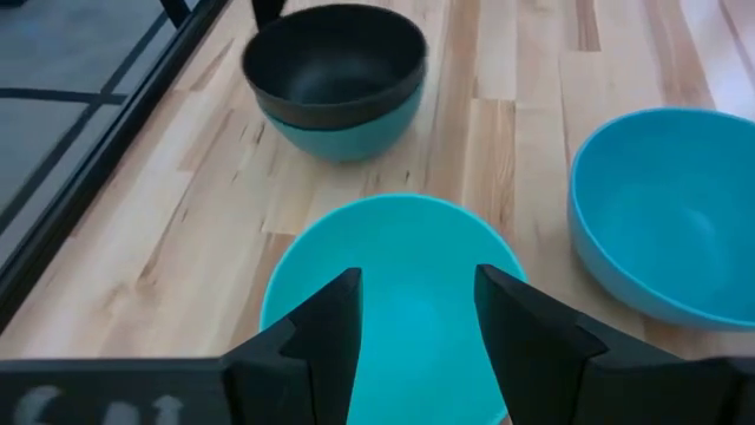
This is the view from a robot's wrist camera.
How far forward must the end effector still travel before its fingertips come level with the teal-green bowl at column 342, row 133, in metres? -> 0.208
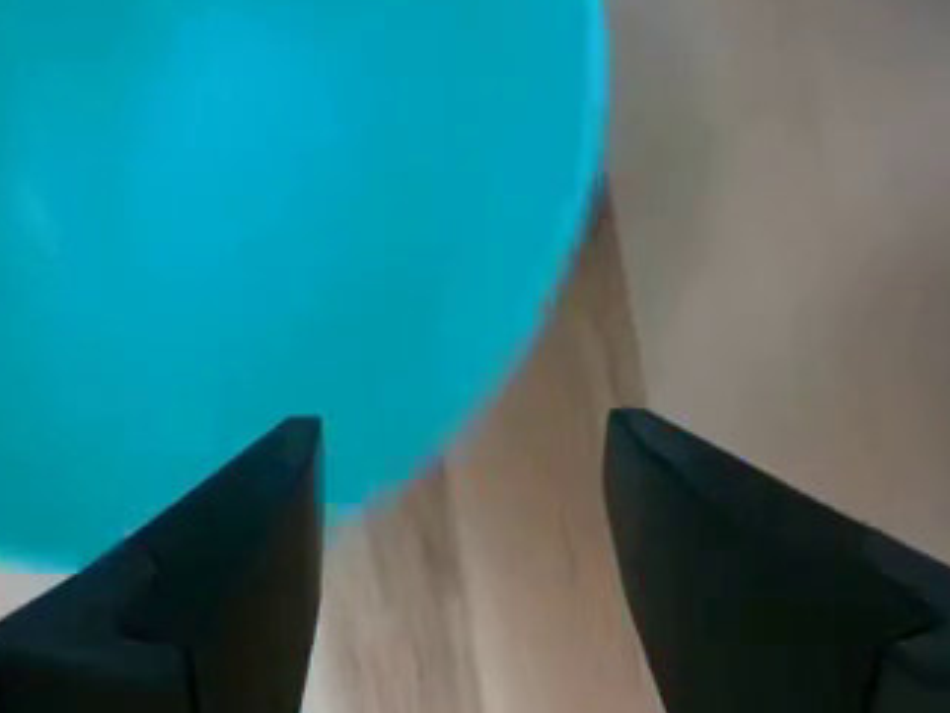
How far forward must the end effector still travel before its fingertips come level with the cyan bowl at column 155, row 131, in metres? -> 0.116
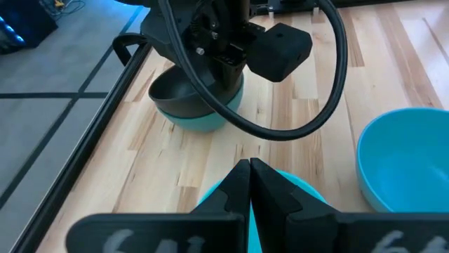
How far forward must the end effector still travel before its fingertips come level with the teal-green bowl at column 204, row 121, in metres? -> 0.240
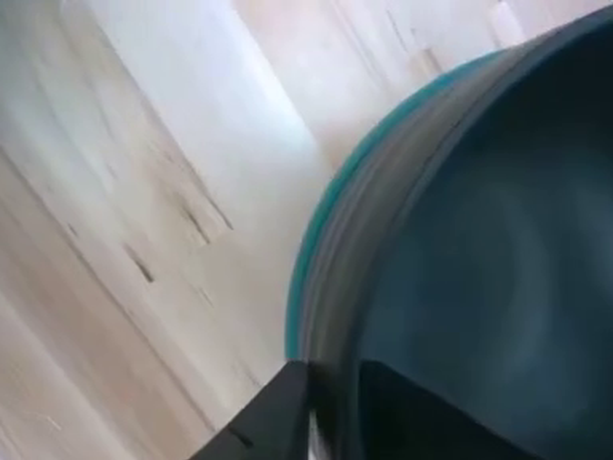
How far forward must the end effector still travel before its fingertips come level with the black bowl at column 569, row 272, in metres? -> 0.043
